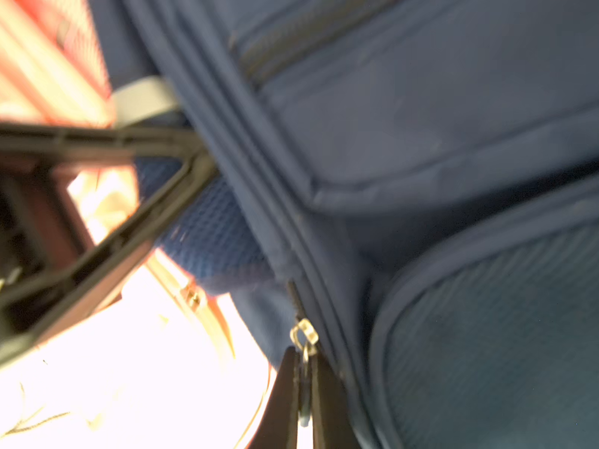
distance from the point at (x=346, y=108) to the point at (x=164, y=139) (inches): 2.3
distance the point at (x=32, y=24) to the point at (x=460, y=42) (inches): 9.5
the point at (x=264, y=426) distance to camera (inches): 2.5
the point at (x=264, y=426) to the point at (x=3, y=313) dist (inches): 2.7
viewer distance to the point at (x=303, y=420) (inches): 3.1
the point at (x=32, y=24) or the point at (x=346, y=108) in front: point at (x=346, y=108)
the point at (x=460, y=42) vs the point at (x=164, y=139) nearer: point at (x=460, y=42)
